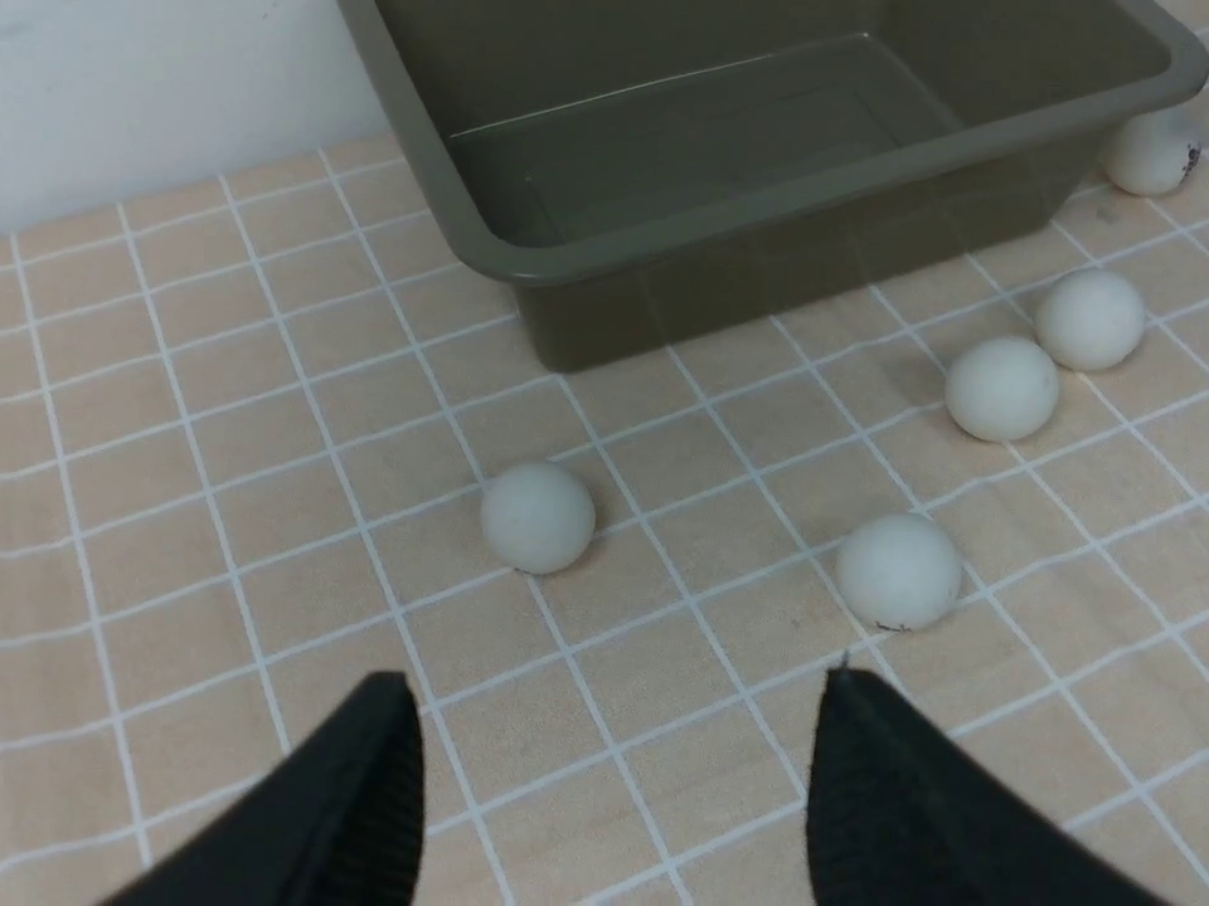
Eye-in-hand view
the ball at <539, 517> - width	3.9 centimetres
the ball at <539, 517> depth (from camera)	38.1 centimetres
